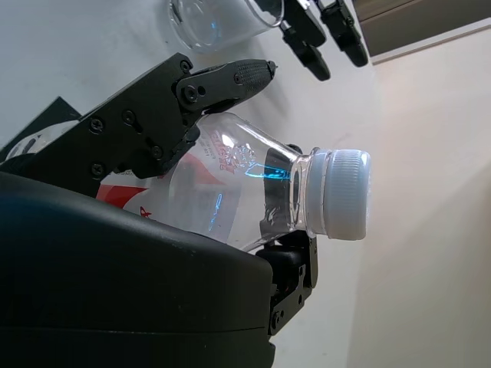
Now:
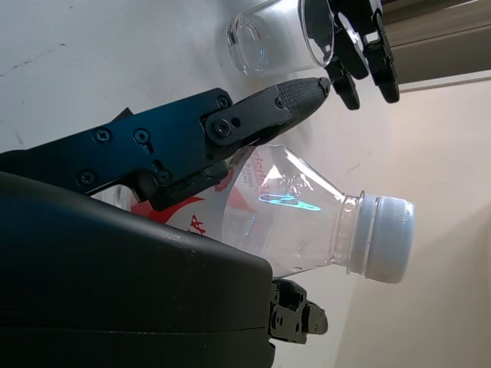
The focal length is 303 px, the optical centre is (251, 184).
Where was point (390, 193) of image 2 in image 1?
[386, 161]
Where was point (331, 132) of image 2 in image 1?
[310, 104]
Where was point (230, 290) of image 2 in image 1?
on the gripper
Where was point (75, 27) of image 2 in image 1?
out of view
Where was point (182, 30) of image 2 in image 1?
[115, 10]
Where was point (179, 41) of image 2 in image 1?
[112, 22]
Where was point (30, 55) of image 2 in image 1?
out of view
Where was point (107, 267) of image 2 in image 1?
on the gripper
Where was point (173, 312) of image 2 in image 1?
on the gripper
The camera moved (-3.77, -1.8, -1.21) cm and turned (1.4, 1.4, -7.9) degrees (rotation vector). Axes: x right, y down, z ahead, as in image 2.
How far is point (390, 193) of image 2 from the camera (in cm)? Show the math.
In image 1: (386, 161)
Lens distortion: small
Without the rotation = (386, 161) rotated by (-1.4, -1.4, 7.9) degrees = (378, 187)
Disparity in x = 378 - 390 = -12 px
Pixels from centre = 378 - 251 = 127 px
Depth = (focal length * move right - pixels from centre * move ahead) / disparity = (303 * (-3.77) - 127 * (-1.21)) / (-12) = (-1142.31 - (-153.67)) / (-12) = -988.64 / (-12) = 82.4 cm
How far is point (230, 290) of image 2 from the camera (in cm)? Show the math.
In image 1: it moves with the camera, so can't triangulate
Estimated depth: about 7.5 cm
